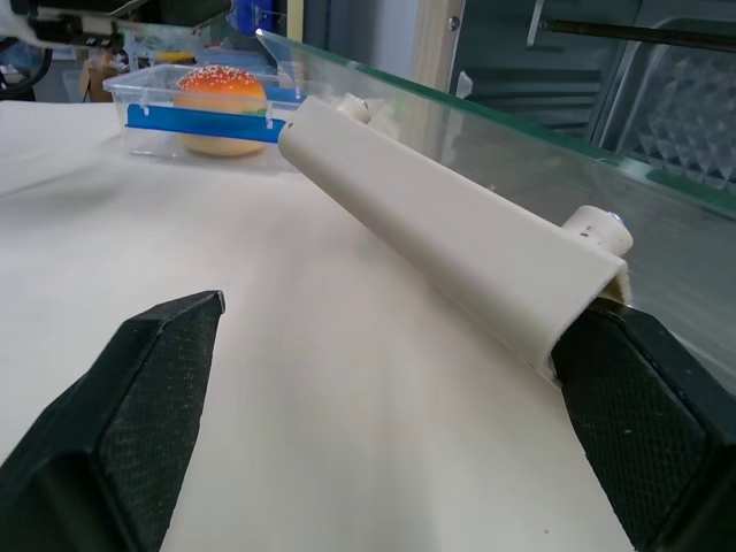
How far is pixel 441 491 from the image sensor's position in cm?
17.0

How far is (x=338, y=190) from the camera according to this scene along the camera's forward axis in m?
0.14

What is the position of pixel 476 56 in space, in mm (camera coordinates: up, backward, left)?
(133, -275, -71)

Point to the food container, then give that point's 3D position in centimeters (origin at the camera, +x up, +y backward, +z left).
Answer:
(207, 108), at (14.9, -40.8, 13.8)

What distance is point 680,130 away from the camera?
341 mm

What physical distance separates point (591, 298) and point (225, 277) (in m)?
0.25

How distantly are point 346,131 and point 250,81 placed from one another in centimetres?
36.3

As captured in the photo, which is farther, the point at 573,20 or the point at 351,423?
the point at 573,20

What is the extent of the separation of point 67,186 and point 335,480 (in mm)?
344

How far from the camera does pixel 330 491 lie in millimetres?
168

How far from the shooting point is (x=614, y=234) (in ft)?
0.28

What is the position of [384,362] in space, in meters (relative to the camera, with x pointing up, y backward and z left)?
(-0.045, -0.229, -0.012)

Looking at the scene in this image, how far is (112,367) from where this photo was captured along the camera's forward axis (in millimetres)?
65

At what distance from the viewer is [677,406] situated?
6.0 cm

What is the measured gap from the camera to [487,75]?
286 mm

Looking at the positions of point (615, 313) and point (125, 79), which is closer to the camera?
point (615, 313)

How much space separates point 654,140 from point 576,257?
0.35 metres
